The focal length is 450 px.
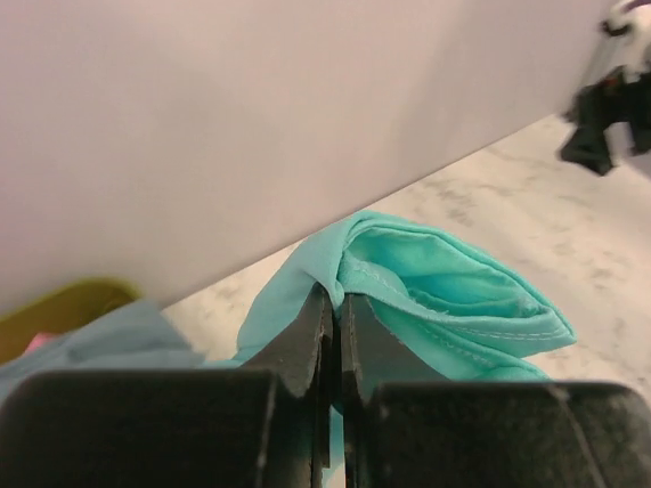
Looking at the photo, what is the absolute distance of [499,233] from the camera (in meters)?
0.763

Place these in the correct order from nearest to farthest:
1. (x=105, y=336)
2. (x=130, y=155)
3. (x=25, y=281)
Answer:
(x=105, y=336) → (x=130, y=155) → (x=25, y=281)

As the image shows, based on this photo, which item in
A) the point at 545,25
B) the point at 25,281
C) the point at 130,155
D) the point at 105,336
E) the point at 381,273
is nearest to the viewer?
the point at 381,273

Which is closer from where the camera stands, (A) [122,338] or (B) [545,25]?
(A) [122,338]

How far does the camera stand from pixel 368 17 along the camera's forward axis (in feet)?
1.752

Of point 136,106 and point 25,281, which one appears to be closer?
point 136,106

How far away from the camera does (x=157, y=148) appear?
0.509m

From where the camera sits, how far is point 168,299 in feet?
2.310

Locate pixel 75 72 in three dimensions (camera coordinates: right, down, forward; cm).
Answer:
(-22.8, -15.7, 41.0)

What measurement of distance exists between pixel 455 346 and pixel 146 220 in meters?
0.506

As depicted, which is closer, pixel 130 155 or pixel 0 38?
pixel 0 38

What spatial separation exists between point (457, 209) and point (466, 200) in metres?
0.030

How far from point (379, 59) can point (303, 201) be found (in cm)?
24.1

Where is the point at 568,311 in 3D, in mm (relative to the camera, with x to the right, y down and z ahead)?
(372, 104, 669)

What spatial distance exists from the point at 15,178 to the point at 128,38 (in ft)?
0.592

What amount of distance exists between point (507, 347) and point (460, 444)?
0.131m

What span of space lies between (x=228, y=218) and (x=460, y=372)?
0.539m

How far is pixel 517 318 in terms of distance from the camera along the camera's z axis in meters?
0.149

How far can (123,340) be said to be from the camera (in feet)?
1.418

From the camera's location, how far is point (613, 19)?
40.7 cm

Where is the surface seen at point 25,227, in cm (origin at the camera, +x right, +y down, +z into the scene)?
(-32.5, -1.8, 49.2)

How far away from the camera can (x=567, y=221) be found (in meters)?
0.771

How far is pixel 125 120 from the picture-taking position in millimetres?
466
